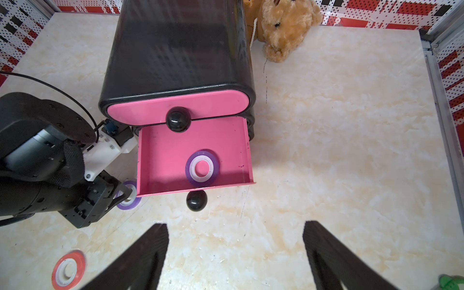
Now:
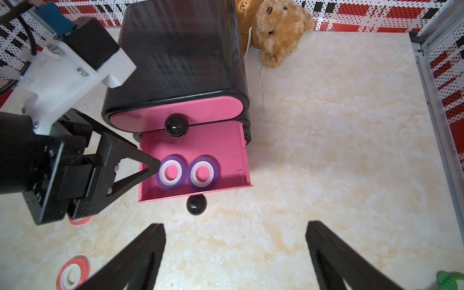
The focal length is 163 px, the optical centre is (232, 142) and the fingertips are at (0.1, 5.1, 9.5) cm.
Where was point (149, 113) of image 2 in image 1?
[149, 106]
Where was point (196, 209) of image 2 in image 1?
[196, 205]
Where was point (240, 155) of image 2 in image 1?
[242, 151]
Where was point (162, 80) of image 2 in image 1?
[162, 72]
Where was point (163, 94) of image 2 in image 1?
[163, 86]
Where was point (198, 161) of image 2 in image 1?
[197, 155]
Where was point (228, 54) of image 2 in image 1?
[234, 46]
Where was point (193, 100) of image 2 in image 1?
[196, 93]
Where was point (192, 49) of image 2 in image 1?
[195, 39]
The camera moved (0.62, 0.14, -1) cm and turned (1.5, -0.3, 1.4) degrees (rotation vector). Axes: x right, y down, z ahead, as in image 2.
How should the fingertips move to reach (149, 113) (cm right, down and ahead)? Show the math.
Match in image 1: (149, 106)
Lens distortion: small
With the camera's turn undone = (149, 106) rotated by (-1.5, 0.3, -1.4) degrees = (150, 113)
Shift in x = 150 - 149 = 1 px, too small to triangulate
Depth by eye ~ 21.1 cm
Right of the camera ~ -10.8 cm
Down from the camera ~ -3.5 cm
Offset = (right, down, depth) - fingertips = (-10.8, -3.5, 21.1) - (0.1, 5.1, 9.5) = (-10.9, -8.6, 11.6) cm
Between the fingers? no
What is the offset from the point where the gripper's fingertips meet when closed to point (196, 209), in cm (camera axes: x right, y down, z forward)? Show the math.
Match in image 1: (196, 205)
Lens distortion: small
With the camera's turn undone = (196, 205) rotated by (-1.5, 0.3, -1.4) degrees = (198, 211)
Shift in x = 198 - 196 = 2 px, too small to triangulate
Depth by eye ~ 23.8 cm
Right of the camera ~ -5.4 cm
Down from the camera ~ 9.1 cm
Offset = (right, down, depth) - fingertips = (-5.4, 9.1, 23.8) - (0.1, 5.1, 9.5) = (-5.5, 4.0, 14.3) cm
Between the fingers? no
